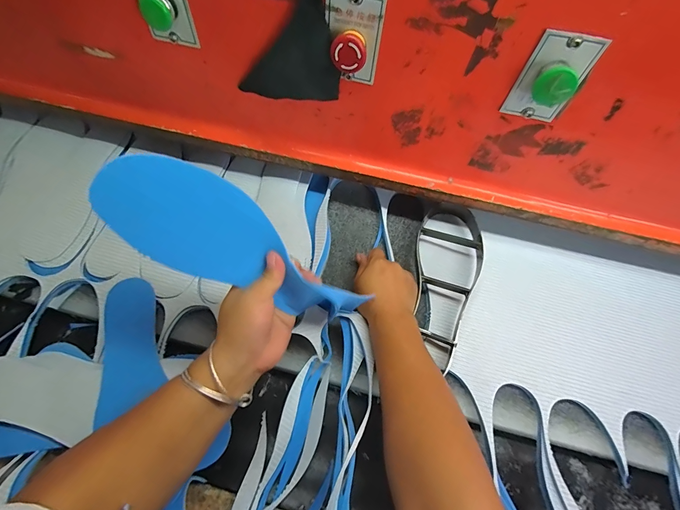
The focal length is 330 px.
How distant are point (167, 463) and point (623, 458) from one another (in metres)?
0.512

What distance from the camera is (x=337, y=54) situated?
1.124ft

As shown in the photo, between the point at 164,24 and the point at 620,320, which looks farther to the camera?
the point at 620,320

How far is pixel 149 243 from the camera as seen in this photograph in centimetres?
28.1

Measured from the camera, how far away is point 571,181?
44.3 cm

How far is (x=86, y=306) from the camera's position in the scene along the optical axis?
46.4 centimetres

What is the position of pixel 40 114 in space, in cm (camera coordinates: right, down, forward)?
(-51.5, -24.1, 56.3)

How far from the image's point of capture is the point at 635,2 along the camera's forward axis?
0.276 m

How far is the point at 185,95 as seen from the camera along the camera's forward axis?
464mm

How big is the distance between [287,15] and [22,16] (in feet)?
1.074

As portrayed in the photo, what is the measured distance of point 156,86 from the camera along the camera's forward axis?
468 millimetres

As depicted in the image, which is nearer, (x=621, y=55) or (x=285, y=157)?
(x=621, y=55)

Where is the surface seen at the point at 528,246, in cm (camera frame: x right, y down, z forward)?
(30.4, -1.4, 52.9)

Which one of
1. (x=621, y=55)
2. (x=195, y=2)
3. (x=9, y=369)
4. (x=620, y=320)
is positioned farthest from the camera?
(x=620, y=320)

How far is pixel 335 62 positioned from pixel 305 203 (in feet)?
0.708

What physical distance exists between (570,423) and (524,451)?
2.73 inches

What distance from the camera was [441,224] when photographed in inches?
21.56

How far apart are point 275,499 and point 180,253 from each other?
29.6 cm

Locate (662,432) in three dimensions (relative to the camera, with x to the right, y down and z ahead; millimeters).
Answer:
(413, 227, 420)

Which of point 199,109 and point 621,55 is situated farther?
point 199,109

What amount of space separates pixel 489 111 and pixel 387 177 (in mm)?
157

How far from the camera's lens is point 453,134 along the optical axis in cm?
42.4

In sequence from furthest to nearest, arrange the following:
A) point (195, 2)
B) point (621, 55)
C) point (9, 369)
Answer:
point (9, 369)
point (195, 2)
point (621, 55)
